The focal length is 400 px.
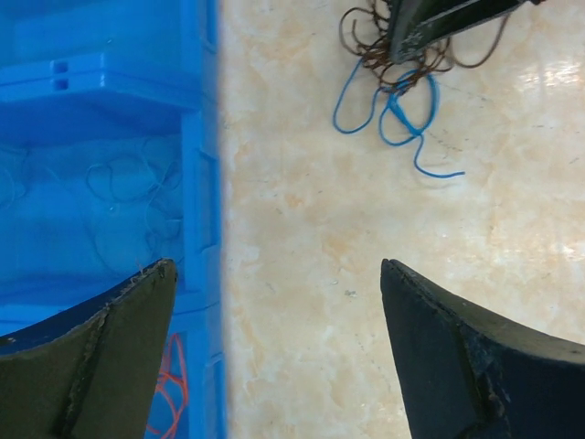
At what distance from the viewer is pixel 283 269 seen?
12.54 inches

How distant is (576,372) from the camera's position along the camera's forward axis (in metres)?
0.052

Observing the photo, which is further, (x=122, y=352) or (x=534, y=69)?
(x=534, y=69)

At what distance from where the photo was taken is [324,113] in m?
0.312

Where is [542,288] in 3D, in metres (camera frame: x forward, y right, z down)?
(0.278, 0.173, 0.048)

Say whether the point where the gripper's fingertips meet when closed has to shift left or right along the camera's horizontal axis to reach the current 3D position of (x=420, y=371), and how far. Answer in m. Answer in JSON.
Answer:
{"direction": "right", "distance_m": 0.041}

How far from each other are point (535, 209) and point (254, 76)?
0.233 meters

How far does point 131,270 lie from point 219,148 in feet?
0.439

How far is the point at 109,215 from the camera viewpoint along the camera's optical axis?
13.85 inches

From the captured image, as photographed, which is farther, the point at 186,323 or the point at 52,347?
the point at 186,323

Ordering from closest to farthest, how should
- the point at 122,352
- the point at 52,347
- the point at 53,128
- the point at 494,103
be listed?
the point at 52,347, the point at 122,352, the point at 494,103, the point at 53,128

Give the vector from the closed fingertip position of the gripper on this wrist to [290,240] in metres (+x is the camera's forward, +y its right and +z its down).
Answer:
(0.168, 0.004, -0.003)

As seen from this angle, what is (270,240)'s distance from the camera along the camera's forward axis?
1.053 feet

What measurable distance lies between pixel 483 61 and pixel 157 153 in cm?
26.7

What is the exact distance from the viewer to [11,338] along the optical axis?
0.076 metres

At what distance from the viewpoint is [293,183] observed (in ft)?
1.040

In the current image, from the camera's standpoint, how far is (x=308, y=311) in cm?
31.4

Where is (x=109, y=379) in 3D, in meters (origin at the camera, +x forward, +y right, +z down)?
(0.090, -0.043, 0.037)

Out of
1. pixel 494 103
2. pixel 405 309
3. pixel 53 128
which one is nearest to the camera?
pixel 405 309

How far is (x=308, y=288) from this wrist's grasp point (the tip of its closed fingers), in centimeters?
16.9

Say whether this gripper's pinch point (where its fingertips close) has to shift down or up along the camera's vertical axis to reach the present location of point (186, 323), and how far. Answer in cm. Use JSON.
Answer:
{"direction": "down", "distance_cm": 5.0}

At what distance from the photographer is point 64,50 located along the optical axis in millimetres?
365

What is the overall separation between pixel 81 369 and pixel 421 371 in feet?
0.272

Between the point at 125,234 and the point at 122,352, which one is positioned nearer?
the point at 122,352

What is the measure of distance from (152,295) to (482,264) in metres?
0.245

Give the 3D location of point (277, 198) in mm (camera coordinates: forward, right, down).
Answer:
(320, -13, -17)

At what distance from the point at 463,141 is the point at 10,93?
0.309 m
